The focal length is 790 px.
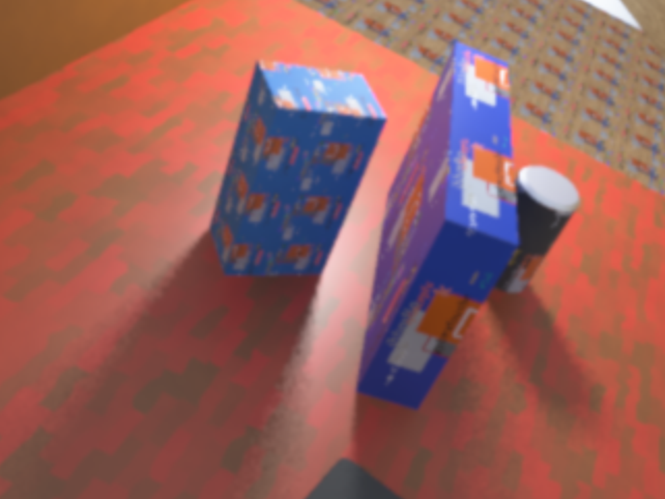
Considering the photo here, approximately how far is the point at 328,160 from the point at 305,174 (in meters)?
0.022

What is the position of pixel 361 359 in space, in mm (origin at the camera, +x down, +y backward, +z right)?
(92, -667, 25)

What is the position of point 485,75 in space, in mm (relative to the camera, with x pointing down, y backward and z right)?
(-160, -713, 140)

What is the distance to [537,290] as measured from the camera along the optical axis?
0.821 m

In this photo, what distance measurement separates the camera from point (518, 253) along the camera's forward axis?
30.00 inches

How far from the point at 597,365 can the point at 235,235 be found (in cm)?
37.7

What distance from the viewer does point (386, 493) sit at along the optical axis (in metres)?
0.567

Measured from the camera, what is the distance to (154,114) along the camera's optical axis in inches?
33.03

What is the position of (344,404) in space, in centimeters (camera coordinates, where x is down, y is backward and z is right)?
(12.3, -63.2, 1.1)

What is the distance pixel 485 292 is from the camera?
0.559 metres

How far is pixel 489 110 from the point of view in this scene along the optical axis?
2.176ft

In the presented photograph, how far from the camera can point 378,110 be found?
630 millimetres

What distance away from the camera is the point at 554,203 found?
0.723 metres

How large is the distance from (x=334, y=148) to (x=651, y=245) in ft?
1.743

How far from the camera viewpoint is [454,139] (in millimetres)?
607
